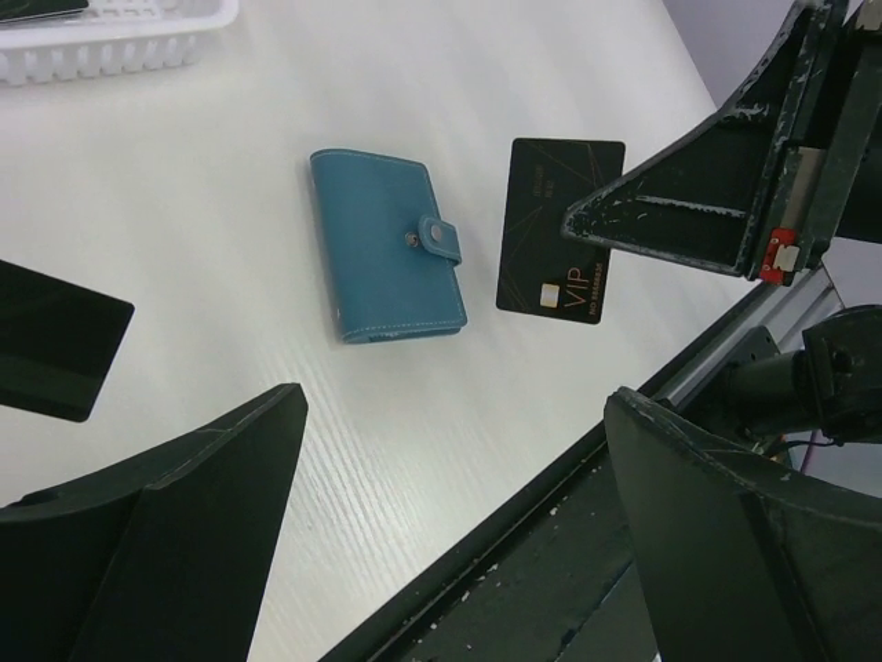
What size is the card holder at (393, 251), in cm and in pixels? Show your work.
Physical size ≈ 10.6 cm
Edge pixels: (377, 155), (406, 338)
Size in the image = √((406 − 377)² + (338 − 155)²) = 185 px
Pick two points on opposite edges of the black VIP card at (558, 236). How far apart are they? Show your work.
Physical size ≈ 8.4 cm
Edge pixels: (550, 316), (569, 141)
Size in the image = √((569 − 550)² + (316 − 141)²) = 176 px
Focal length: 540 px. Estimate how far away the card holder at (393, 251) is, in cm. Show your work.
Distance = focal length × physical size ÷ size in the image = 540 × 10.6 ÷ 185 = 30.9 cm
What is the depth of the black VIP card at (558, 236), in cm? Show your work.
Distance = focal length × physical size ÷ size in the image = 540 × 8.4 ÷ 176 = 25.8 cm
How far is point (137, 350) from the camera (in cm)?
22.9
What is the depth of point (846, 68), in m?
0.19
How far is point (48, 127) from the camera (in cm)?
23.4
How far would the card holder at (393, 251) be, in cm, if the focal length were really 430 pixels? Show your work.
Distance = focal length × physical size ÷ size in the image = 430 × 10.6 ÷ 185 = 24.6 cm
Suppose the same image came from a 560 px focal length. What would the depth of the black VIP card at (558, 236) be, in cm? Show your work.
Distance = focal length × physical size ÷ size in the image = 560 × 8.4 ÷ 176 = 26.7 cm
